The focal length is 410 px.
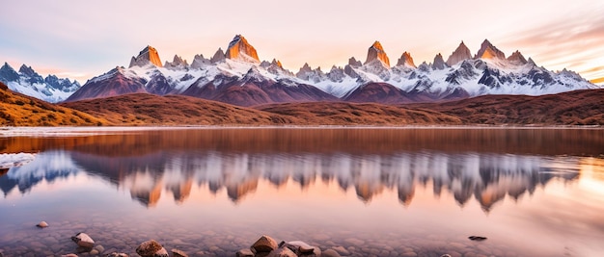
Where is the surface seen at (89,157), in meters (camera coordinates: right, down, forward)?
(-26.15, 3.56, 49.97)

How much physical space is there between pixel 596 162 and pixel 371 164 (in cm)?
2633

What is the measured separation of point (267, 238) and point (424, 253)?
5949 millimetres

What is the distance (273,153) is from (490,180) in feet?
102

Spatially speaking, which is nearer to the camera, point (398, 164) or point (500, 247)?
point (500, 247)

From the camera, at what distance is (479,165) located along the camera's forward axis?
1761 inches

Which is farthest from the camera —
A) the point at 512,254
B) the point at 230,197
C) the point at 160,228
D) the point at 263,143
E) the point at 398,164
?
the point at 263,143

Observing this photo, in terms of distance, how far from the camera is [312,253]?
15266 millimetres

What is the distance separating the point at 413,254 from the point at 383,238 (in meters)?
2.21

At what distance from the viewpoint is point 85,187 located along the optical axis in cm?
2958

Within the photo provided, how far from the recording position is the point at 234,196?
26484 millimetres

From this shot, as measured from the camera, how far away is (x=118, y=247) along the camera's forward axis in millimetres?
15641

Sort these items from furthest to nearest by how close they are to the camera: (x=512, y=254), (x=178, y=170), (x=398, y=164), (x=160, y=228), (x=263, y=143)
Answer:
1. (x=263, y=143)
2. (x=398, y=164)
3. (x=178, y=170)
4. (x=160, y=228)
5. (x=512, y=254)

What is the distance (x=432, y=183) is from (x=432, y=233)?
15.2 m

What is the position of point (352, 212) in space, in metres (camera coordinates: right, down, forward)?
(2.80, 4.63, 22.44)

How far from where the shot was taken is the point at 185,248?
1562 cm

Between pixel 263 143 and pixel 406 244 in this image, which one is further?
pixel 263 143

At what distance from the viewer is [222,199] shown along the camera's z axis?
25484mm

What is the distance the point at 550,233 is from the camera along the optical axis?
18125 millimetres

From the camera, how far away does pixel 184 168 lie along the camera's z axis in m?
39.9

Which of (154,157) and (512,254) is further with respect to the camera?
(154,157)

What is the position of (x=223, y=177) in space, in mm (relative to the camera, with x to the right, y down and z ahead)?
(-6709, 4198, 34688)

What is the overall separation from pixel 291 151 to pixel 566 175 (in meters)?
35.7
